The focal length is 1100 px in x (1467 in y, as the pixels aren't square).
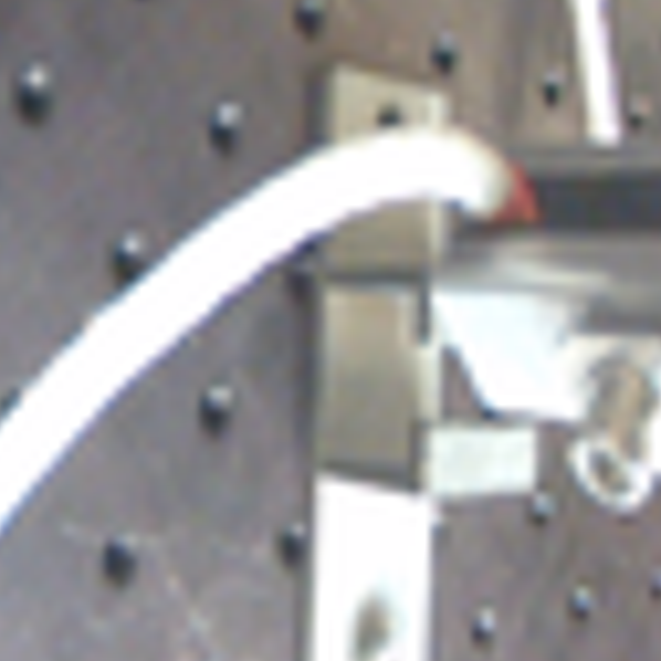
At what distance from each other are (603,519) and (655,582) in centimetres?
3.0

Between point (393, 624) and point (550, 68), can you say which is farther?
point (550, 68)

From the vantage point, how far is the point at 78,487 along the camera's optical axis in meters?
0.16

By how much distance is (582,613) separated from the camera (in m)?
0.25

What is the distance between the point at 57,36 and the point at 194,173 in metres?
0.03

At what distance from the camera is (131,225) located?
166 mm

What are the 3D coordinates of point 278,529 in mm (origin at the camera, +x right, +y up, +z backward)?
(-9, -25, -185)

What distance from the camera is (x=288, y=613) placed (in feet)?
0.61

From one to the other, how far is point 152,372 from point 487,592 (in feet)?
0.28

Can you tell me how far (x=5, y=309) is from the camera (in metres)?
0.15

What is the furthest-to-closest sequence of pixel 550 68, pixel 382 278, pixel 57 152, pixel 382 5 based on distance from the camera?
1. pixel 550 68
2. pixel 382 5
3. pixel 382 278
4. pixel 57 152

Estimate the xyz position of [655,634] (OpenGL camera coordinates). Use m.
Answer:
(0.081, -0.057, -0.264)

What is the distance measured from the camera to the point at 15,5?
0.499 feet

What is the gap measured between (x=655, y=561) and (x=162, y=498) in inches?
5.64

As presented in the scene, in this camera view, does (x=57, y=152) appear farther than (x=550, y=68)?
No

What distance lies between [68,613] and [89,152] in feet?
0.17

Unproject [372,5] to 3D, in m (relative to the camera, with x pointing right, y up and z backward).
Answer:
(0.008, 0.045, -0.198)

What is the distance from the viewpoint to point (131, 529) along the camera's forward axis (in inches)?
6.56

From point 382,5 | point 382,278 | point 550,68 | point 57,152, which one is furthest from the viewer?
point 550,68

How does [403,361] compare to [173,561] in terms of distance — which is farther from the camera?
[403,361]

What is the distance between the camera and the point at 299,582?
0.19 metres

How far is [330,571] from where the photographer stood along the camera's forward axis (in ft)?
0.62
